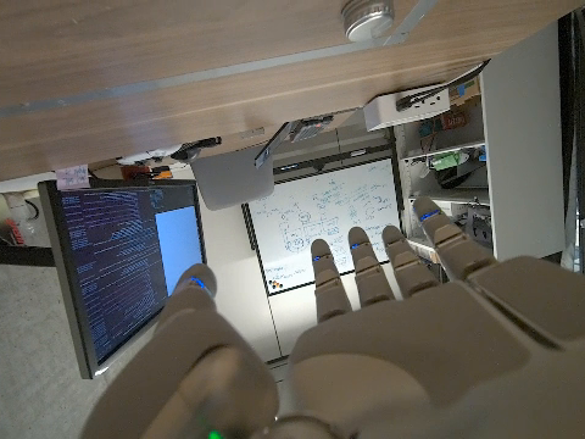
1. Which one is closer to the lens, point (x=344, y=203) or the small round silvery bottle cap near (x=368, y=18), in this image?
the small round silvery bottle cap near (x=368, y=18)
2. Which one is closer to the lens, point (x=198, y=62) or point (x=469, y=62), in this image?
point (x=198, y=62)
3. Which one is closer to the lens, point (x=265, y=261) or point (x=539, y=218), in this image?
point (x=539, y=218)
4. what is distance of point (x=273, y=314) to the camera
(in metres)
2.42 metres
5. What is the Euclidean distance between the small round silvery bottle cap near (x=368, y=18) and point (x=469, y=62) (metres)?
0.31 metres
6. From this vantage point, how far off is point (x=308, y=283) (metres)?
2.15 metres
